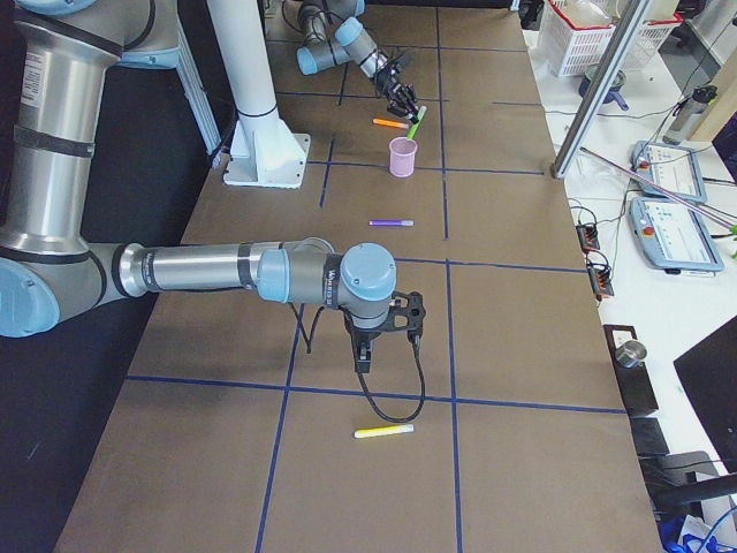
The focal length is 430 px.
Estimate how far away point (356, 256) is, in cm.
57.5
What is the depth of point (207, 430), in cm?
96.7
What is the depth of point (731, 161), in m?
1.73
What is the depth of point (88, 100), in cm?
56.4
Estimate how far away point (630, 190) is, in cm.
155.6
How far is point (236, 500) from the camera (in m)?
0.89
